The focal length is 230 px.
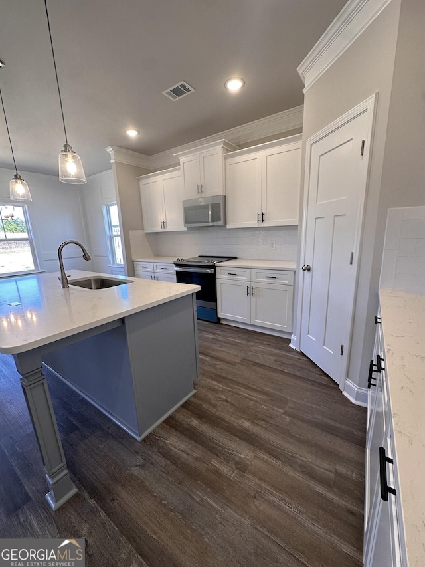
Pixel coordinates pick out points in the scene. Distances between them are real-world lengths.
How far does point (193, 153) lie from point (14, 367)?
3453 millimetres

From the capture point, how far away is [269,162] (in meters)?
2.82

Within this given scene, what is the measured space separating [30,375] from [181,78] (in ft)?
8.85

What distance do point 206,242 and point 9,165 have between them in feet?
13.3

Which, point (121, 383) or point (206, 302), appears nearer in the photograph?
point (121, 383)

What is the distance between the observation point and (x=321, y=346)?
2.19m

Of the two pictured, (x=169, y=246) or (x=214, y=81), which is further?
(x=169, y=246)

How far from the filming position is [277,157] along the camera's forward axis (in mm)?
2754

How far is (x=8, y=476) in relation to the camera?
133 centimetres

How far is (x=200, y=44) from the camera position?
6.02 feet

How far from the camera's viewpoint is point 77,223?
5641 millimetres

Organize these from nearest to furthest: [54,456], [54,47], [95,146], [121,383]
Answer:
[54,456]
[121,383]
[54,47]
[95,146]

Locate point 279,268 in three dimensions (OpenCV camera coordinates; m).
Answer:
(0.79, -0.18, 2.71)

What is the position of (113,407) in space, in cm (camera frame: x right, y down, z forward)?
(-70, 88, 165)

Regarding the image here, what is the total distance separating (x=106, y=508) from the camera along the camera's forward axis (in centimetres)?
116

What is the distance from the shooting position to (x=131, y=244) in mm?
4270

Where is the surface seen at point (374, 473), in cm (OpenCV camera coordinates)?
(64, 75, 91)

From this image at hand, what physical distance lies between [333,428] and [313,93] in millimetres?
2707

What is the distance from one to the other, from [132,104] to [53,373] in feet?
9.89

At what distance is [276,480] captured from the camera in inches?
49.7

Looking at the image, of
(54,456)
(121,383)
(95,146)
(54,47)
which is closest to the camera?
(54,456)

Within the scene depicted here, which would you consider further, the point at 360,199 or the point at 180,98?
the point at 180,98

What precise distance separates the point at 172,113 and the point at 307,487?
3683 mm
